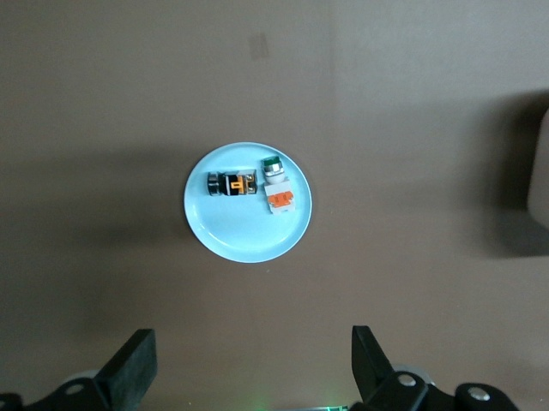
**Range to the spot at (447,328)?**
57.4 centimetres from the camera.

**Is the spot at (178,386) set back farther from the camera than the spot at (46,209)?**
yes

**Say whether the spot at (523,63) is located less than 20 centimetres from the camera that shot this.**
no

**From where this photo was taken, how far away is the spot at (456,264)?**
Estimated at 53.4 centimetres.

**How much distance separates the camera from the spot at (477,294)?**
Its depth is about 55.2 centimetres.

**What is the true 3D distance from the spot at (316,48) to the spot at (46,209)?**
I get 45.7 centimetres.

